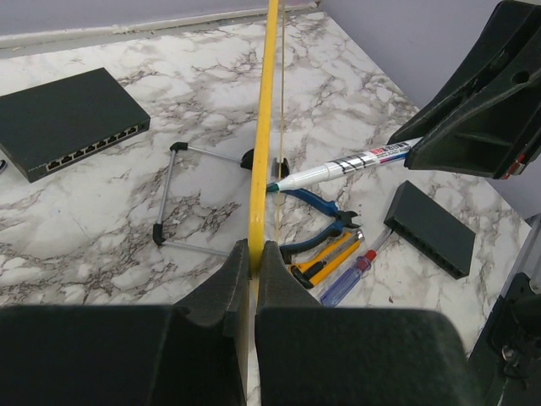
If a robot cleared objects in order of distance from the camera, farthest first, would the marker at pixel (387, 154) be cleared before the screwdriver at pixel (344, 283)? No
With y growing downward, would a filter keeping objects whose y is greater than the y of the screwdriver at pixel (344, 283) keep the marker at pixel (387, 154)? No
Relative to the gripper, which way, right or left in the camera view, is the pliers at pixel (327, 207)'s sideways misalignment? Right
If the two were slid sideways, each keeping its distance from the camera, until they overlapped in the picture, which of the screwdriver at pixel (344, 283) or the marker at pixel (387, 154) would be partly hidden? The screwdriver
Which of right or left would make the claim 'the pliers at pixel (327, 207) isn't on the gripper's ___' a lie, judging by the camera view? Right
